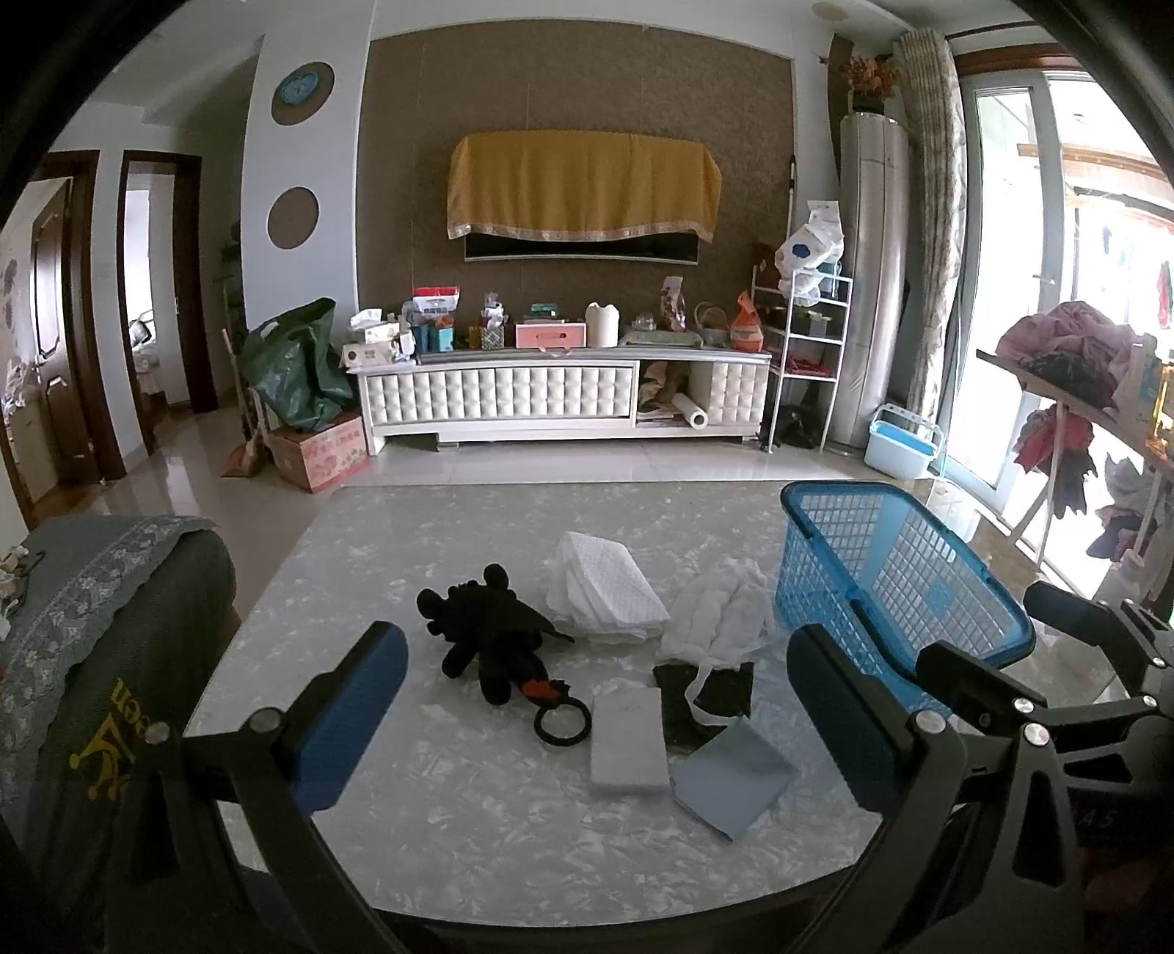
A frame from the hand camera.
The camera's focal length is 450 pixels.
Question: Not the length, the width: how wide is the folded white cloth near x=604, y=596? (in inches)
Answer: 4.7 in wide.

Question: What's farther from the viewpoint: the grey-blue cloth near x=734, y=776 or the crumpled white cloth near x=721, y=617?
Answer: That's the crumpled white cloth.

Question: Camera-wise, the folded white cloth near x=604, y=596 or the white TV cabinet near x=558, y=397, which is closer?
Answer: The folded white cloth is closer to the camera.

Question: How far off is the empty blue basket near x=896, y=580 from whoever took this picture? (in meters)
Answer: 0.402 m.

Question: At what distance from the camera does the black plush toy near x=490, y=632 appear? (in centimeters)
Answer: Looks like 35.1 cm.

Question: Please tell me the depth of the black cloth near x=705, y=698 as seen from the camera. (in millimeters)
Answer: Roughly 339 mm from the viewpoint.

